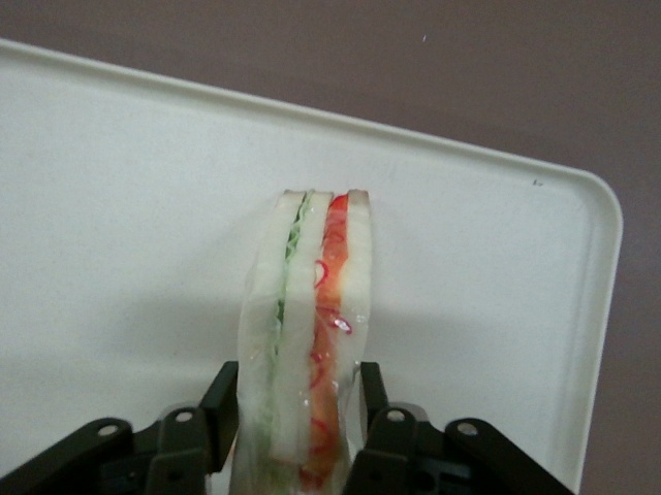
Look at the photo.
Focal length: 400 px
1. Give the lateral move that would center the gripper on the sandwich at (315,289). Give it in meters. Use a full sentence.
The left-right offset of the sandwich at (315,289) with respect to the end effector is 0.006 metres right.
2. I'm the arm. In my wrist camera, how far is the tray at (124,206) above or below where I'm pointing? Give it in meters. Use a full sentence.
To bring the jaws onto the tray at (124,206) vertically in the wrist view, the gripper should travel 0.068 metres up.
3. Should the end effector go left or right so it's aligned with the tray at (124,206)? Use a full sentence.
The side of the gripper that the tray at (124,206) is on is the left.
4. how much further forward from fingertips to the tray at (124,206)
Give it in meters. Use a full sentence.
Projected onto the approach axis, the distance from the fingertips to the tray at (124,206) comes to 0.053 metres.
5. What depth does the camera see the sandwich at (315,289) at? Give it in meters. Use a full sentence.
The distance between the lens and the sandwich at (315,289) is 0.146 metres.
